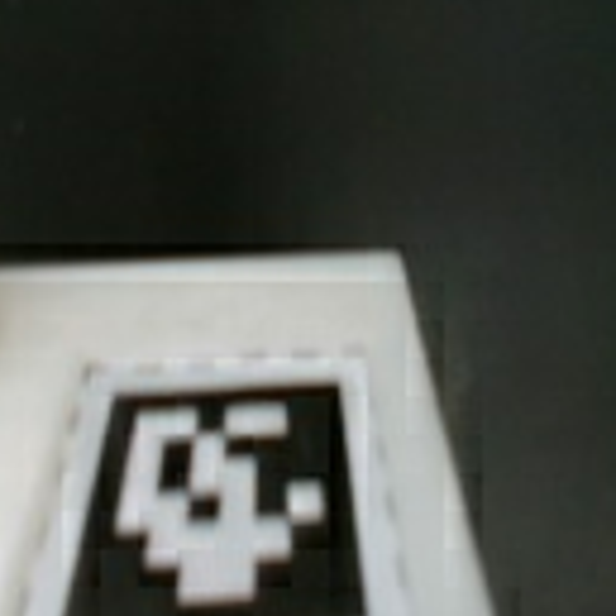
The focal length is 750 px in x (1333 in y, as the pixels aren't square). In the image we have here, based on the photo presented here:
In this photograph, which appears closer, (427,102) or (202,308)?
(202,308)

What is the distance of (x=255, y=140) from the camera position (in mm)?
128

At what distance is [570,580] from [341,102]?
0.07m

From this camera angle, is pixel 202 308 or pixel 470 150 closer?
pixel 202 308

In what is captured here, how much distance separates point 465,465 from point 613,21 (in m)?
0.05

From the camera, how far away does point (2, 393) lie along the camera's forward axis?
66 mm

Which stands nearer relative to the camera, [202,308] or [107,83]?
[202,308]

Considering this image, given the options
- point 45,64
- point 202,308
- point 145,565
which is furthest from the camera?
point 45,64

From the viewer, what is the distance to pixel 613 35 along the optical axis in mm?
126

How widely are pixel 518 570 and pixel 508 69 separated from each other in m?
0.06

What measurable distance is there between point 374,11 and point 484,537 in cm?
6.3

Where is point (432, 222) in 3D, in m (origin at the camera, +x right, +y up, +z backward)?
(0.022, 0.009, -0.133)

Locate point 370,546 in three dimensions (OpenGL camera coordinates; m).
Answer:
(0.005, -0.010, -0.056)

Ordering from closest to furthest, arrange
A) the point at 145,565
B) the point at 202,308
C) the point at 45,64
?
1. the point at 145,565
2. the point at 202,308
3. the point at 45,64

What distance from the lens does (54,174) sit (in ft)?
0.42

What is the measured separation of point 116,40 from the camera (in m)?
0.12

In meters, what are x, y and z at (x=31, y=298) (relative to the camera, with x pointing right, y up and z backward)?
(-0.028, 0.001, -0.077)

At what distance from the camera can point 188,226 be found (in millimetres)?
131

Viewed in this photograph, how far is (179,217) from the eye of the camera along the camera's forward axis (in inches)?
5.14

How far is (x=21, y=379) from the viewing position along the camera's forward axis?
0.223ft

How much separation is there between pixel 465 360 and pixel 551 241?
0.063ft

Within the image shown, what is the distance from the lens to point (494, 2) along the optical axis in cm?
12.4
